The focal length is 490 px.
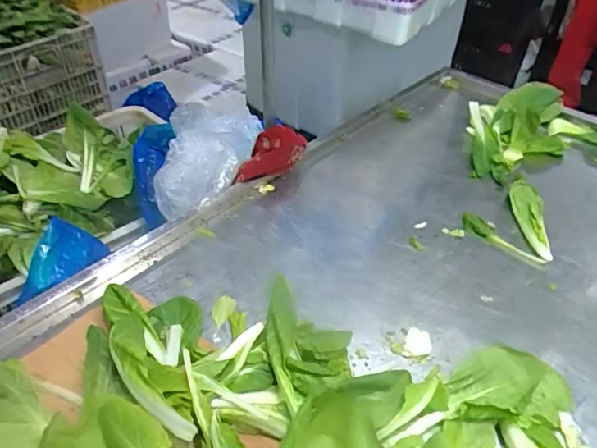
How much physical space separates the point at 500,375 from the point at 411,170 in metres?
0.424

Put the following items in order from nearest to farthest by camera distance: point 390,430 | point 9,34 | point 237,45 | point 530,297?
point 390,430, point 530,297, point 9,34, point 237,45

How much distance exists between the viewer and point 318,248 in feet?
2.221

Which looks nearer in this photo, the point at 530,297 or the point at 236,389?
the point at 236,389

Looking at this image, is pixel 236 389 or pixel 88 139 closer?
pixel 236 389

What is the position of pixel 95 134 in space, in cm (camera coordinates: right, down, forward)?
(-36.4, -16.1, 87.3)

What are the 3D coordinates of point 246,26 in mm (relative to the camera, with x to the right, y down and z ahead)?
(-124, -470, 1160)

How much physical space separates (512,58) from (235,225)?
4.496ft

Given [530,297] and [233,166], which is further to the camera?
[233,166]

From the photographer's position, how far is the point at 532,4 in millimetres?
1537

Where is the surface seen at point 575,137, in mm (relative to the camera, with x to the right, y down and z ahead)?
(503, -157, 886)

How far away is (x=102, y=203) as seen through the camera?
876 millimetres

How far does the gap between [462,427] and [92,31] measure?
129.3 cm

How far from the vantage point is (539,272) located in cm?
65.3

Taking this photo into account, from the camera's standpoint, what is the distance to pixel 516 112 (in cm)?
88.5

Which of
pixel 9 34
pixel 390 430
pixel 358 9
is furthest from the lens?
pixel 9 34

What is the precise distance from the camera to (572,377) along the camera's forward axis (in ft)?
1.769

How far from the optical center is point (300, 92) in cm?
121.9

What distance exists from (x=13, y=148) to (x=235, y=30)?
135.8cm

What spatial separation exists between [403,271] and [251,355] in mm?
250

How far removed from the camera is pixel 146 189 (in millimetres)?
828

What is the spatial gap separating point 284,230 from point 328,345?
8.96 inches

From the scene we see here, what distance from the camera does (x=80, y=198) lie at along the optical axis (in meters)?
0.848
